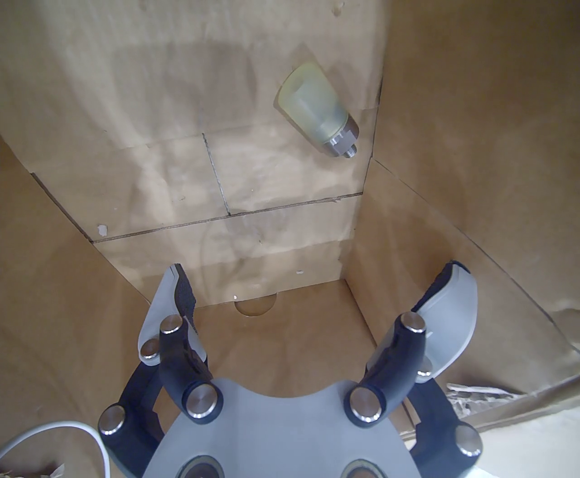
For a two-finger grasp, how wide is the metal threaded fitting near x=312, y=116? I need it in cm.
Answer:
2.9 cm
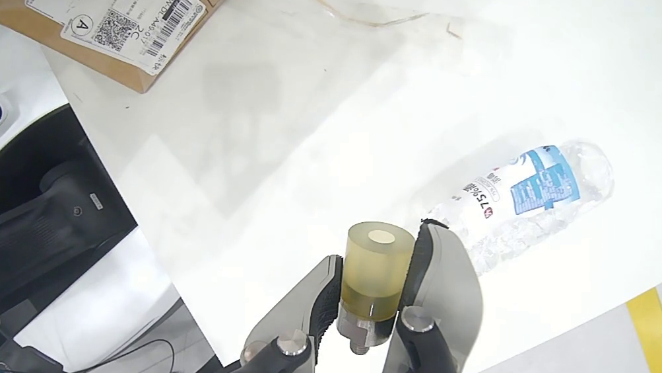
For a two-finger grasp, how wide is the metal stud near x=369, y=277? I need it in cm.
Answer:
2.1 cm
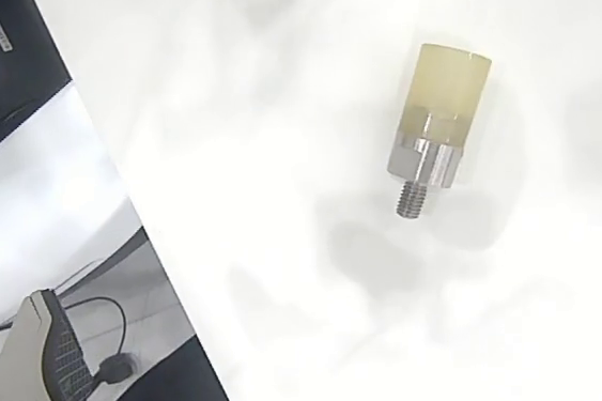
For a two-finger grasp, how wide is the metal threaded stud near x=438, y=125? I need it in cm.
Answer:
2.6 cm
